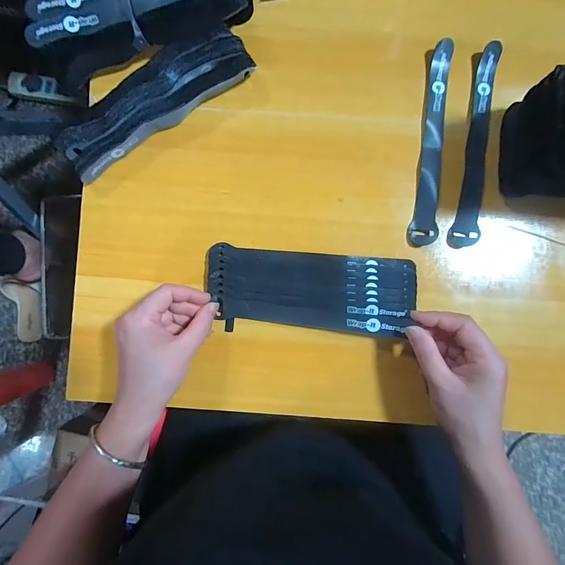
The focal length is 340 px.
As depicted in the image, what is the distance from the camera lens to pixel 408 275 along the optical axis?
1.087ft

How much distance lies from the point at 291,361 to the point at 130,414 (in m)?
0.15

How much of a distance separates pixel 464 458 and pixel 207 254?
288 millimetres

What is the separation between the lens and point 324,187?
1.117 feet

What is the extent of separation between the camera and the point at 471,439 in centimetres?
26.9

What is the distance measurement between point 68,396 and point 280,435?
8.44 inches

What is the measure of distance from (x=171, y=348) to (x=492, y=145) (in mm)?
369

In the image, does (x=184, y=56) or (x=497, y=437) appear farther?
(x=184, y=56)

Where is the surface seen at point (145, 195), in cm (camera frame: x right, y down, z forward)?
(-13.9, -8.8, 34.1)

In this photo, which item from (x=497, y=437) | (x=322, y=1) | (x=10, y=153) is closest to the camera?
(x=497, y=437)

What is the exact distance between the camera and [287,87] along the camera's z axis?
13.57 inches

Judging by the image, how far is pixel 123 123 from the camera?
1.071 ft

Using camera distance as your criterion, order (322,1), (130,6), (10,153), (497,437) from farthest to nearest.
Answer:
(10,153) > (322,1) > (130,6) > (497,437)

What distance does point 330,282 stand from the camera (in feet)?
1.09

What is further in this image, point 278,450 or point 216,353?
point 216,353

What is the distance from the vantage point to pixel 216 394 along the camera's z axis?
1.073ft

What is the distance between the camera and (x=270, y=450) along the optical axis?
11.83 inches

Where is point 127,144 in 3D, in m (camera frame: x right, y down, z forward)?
(-0.154, -0.136, 0.333)

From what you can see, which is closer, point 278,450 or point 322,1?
point 278,450

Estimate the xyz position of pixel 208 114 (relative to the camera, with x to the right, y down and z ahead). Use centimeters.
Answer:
(-7.6, -17.3, 34.8)

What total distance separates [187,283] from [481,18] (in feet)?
1.41

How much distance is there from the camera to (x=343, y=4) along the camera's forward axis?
36.2 centimetres

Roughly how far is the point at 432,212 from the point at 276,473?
0.28 metres
